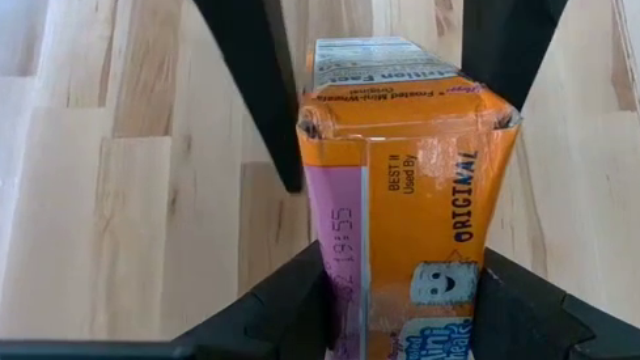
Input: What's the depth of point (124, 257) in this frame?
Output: 26.1 centimeters
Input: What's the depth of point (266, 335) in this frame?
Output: 6.1 centimeters
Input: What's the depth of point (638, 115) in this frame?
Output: 26.7 centimeters
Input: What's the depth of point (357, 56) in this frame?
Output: 11.5 centimeters
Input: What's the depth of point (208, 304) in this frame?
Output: 25.2 centimeters
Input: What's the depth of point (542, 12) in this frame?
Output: 8.0 centimeters
